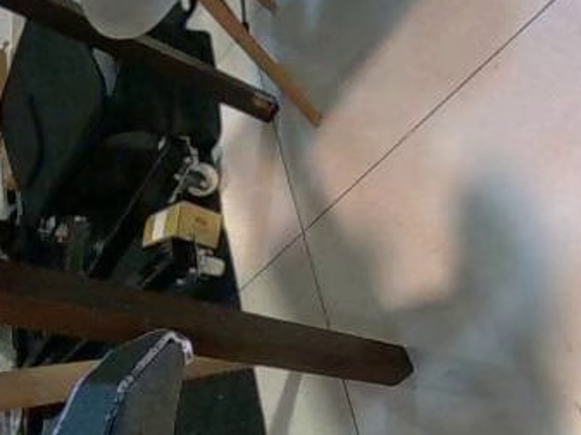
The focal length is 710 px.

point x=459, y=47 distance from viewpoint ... 40.4 in
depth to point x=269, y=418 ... 45.7 in
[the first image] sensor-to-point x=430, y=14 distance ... 43.3 in
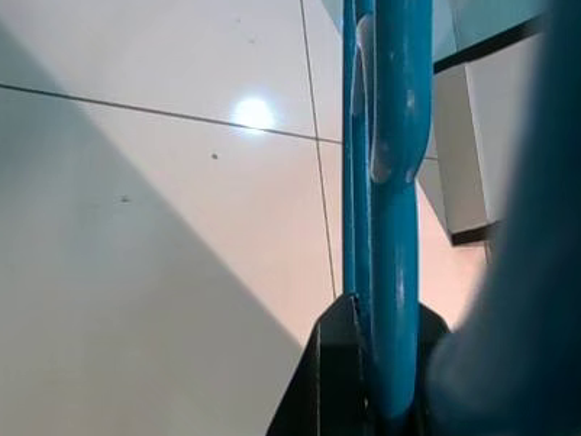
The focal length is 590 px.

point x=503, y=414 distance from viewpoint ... 2.8 in
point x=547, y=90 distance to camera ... 2.7 in
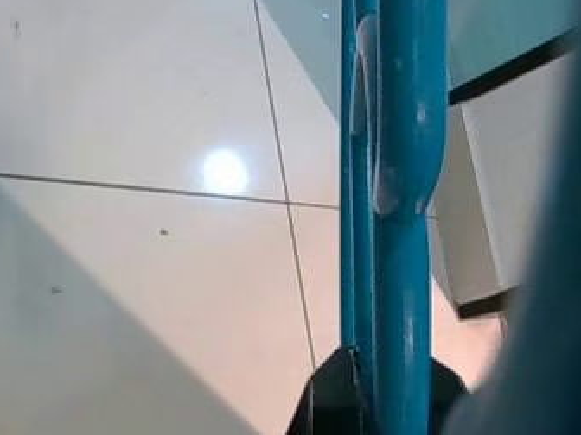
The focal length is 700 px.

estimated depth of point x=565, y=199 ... 2.2 in
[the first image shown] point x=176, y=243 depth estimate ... 53.8 in
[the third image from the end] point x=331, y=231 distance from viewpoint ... 45.7 in
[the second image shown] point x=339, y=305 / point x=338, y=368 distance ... 0.5 in
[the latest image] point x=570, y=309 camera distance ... 2.1 in
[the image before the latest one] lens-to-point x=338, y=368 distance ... 3.0 in
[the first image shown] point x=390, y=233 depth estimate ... 41.0 in
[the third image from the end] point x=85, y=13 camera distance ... 40.9 in
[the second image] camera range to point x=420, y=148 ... 2.7 in
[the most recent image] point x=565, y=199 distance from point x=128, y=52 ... 34.8 in
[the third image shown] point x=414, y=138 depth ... 2.2 in
